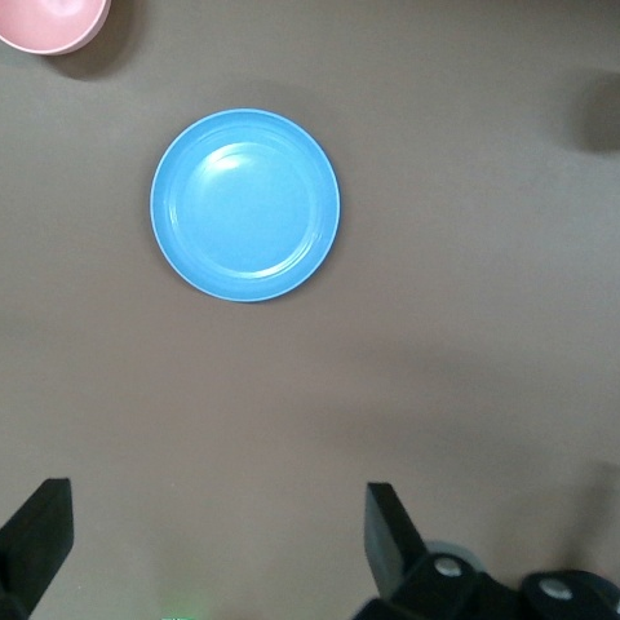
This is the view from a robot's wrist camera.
- What would it take, sideways and vertically, for the arm to point at the blue plate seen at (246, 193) in millimeters?
- right: 3 millimeters / up: 143 millimeters
- How far into the scene is the blue plate, counting from the camera in millimeters?
- 537 millimeters
